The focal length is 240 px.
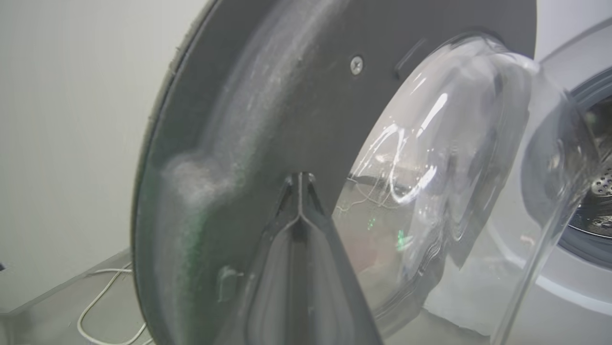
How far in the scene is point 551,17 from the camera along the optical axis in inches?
11.60

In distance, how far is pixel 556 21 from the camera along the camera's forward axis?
29.4cm

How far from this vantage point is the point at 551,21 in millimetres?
296

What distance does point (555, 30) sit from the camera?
0.975ft

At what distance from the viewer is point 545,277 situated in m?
0.413

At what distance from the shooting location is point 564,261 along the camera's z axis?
39.1 cm
